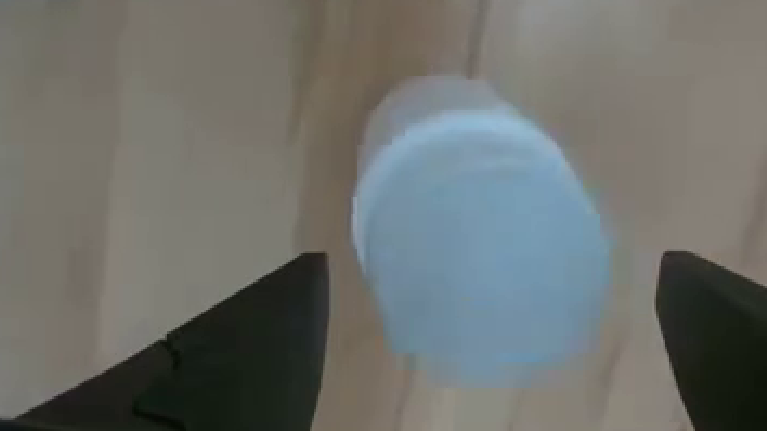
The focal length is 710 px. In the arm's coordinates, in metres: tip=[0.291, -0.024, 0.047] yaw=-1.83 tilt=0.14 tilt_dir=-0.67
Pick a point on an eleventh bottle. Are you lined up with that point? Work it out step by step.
Eleventh bottle: pixel (479, 224)
Where the gripper would land: (497, 277)
Gap right in the picture ~ -0.004 m
Gap up in the picture ~ 0.012 m
Picture right, in the arm's axes = (cos(yaw), sin(yaw)) = (cos(-1.83), sin(-1.83)) = (-0.256, -0.967)
Picture up, in the arm's axes = (-sin(yaw), cos(yaw)) = (0.967, -0.256)
Move = gap right * picture right + gap up * picture up = -0.004 * (-0.256, -0.967) + 0.012 * (0.967, -0.256) = (0.013, 0.001) m
Target = tip + move = (0.291, -0.024) + (0.013, 0.001) = (0.304, -0.023) m
Length of the move = sqrt(0.013**2 + 0.001**2) = 0.013 m
Lined up (within 0.02 m)? 0.013 < 0.02, so yes
